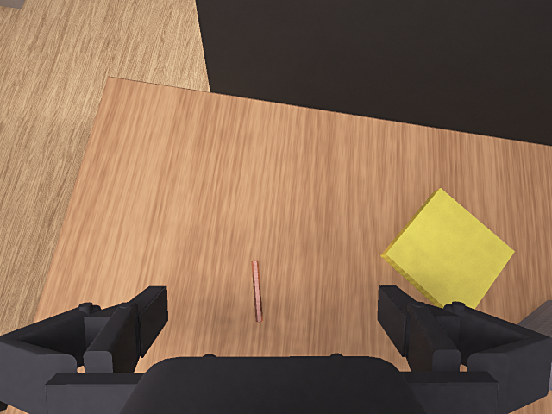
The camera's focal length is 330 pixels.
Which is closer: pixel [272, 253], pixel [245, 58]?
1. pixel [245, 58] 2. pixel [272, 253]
2
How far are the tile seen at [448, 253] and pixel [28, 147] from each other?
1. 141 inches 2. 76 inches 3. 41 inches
3
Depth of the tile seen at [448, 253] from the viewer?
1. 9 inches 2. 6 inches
1
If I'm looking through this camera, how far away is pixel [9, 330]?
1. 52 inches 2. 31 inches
2
